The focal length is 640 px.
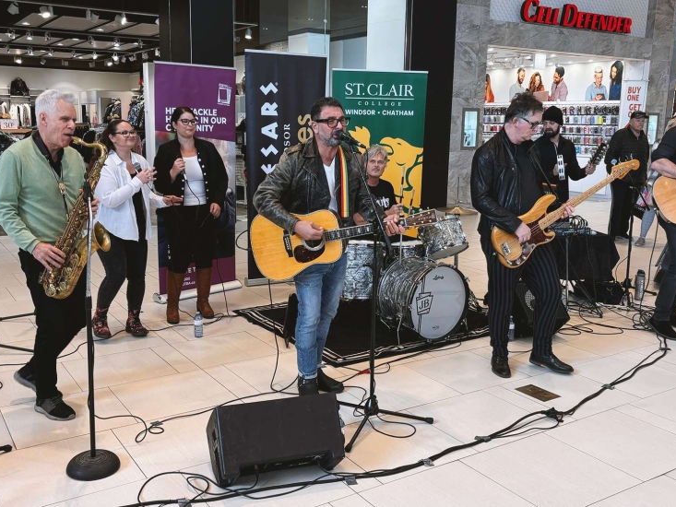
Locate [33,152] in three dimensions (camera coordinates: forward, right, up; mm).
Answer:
(3352, -1600, 531)

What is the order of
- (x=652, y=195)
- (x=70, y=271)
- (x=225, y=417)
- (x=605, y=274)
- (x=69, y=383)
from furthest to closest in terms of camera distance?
(x=605, y=274), (x=652, y=195), (x=69, y=383), (x=70, y=271), (x=225, y=417)

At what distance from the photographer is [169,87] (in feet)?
18.2

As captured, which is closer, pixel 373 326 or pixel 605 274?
pixel 373 326

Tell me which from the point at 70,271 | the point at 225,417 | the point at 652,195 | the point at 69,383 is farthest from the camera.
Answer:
the point at 652,195

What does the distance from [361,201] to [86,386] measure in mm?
2082

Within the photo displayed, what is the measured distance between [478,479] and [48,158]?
107 inches

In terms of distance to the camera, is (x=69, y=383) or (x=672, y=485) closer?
(x=672, y=485)

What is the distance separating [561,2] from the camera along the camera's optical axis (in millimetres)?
12281

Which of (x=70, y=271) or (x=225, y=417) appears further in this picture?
(x=70, y=271)

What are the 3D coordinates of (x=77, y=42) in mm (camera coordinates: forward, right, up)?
(11194, -4580, 3698)

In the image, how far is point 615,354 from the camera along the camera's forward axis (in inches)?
189

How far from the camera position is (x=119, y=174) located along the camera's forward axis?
15.5 ft

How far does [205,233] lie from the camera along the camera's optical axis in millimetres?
5340

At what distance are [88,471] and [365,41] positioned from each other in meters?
8.20

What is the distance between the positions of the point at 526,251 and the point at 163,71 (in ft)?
11.2

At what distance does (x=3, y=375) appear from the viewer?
4148 millimetres

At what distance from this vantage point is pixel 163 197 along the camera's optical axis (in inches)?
200

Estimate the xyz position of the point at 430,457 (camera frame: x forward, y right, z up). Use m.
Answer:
(3.17, 0.46, -1.01)

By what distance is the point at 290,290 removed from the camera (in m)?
6.56

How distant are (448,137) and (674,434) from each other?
739cm

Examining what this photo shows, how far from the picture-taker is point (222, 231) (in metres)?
6.03

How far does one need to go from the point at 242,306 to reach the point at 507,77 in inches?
460
